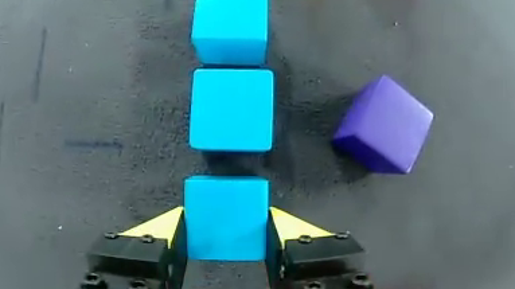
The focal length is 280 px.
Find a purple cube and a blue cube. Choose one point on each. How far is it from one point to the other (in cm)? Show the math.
Purple cube: at (383, 128), depth: about 9.7 cm
Blue cube: at (231, 4), depth: about 11.1 cm
Gap across the image: about 7.7 cm
Depth gap = 11.1 - 9.7 = 1.4 cm
Distance = sqrt(gap across the image^2 + depth gap^2) = sqrt(7.7^2 + 1.4^2) = 7.8 cm
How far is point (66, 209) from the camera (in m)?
0.128
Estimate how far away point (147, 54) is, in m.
0.142
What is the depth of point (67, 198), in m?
0.129
